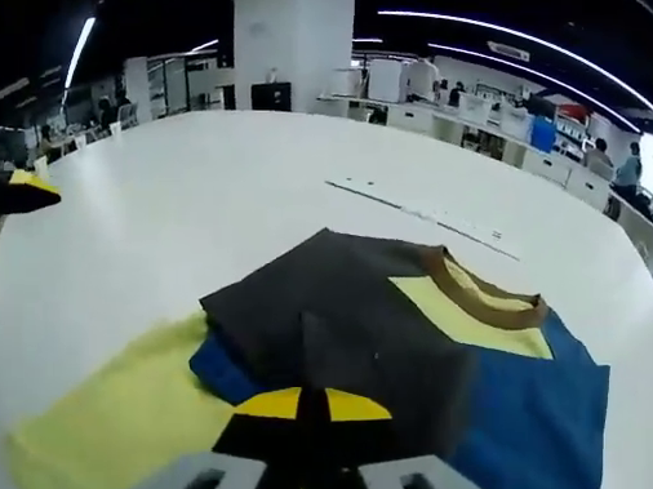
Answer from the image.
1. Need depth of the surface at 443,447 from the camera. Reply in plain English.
Somewhere near 0.106 meters.
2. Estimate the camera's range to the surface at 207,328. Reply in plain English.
0.168 meters, roughly.
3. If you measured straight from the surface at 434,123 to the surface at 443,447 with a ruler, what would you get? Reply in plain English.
About 2.291 meters apart.
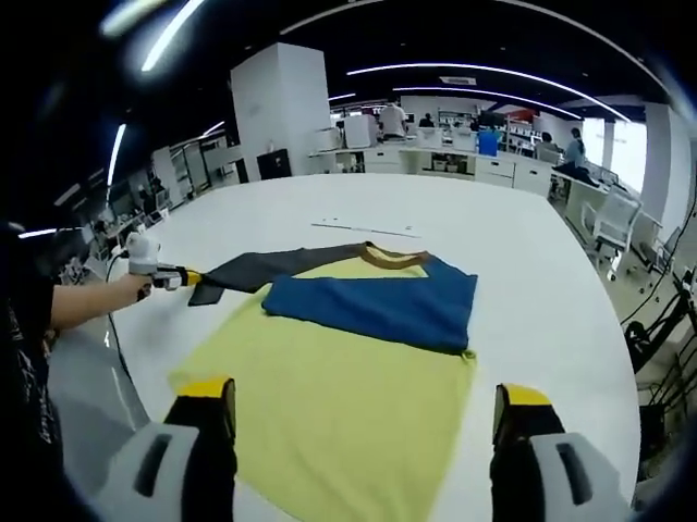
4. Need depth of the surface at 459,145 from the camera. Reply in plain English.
Somewhere near 1.894 meters.
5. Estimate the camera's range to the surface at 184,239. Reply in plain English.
0.701 meters, roughly.
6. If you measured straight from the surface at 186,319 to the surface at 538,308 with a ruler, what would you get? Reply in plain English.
About 0.613 meters apart.
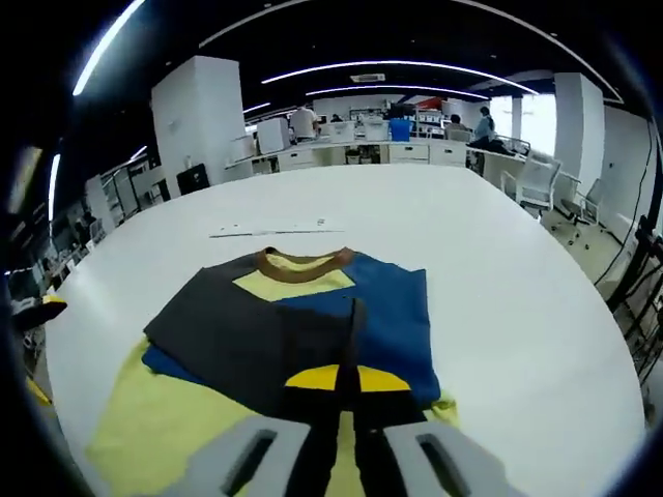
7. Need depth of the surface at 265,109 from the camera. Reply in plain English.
Somewhere near 4.852 meters.
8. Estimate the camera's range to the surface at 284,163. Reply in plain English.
2.087 meters, roughly.
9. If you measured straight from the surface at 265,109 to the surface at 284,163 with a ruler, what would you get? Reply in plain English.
About 4.675 meters apart.
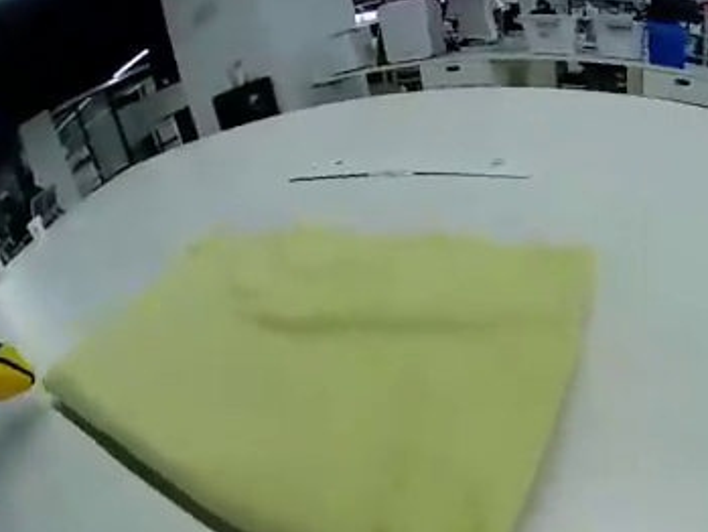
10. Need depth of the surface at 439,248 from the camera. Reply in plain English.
Somewhere near 0.262 meters.
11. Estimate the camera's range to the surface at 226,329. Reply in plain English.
0.254 meters, roughly.
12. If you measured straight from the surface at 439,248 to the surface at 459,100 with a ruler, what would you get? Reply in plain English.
About 0.649 meters apart.
